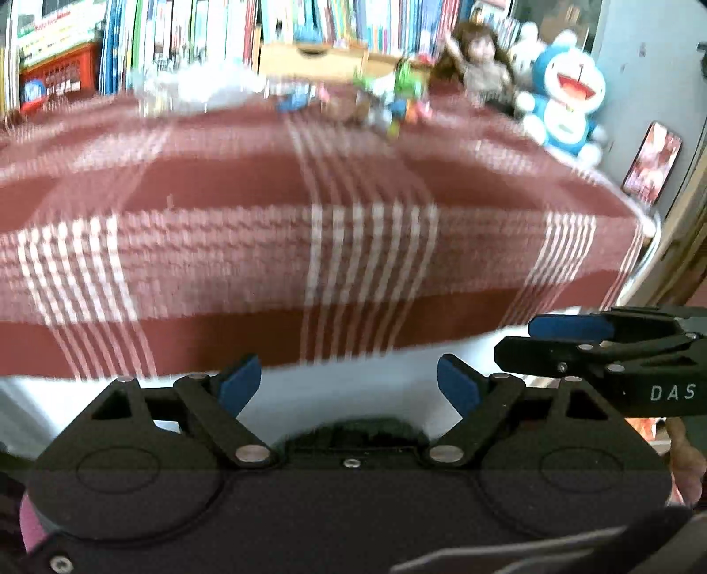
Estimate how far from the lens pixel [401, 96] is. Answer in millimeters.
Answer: 382 mm.
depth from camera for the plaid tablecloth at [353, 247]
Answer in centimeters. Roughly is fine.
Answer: 21 cm.
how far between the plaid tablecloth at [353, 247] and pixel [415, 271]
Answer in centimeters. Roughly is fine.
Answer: 5 cm.
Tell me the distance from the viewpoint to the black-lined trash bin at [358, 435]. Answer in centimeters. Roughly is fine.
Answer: 35 cm.
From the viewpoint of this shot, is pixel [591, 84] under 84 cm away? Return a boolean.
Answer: True
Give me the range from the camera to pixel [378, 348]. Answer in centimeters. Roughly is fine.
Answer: 29 cm.
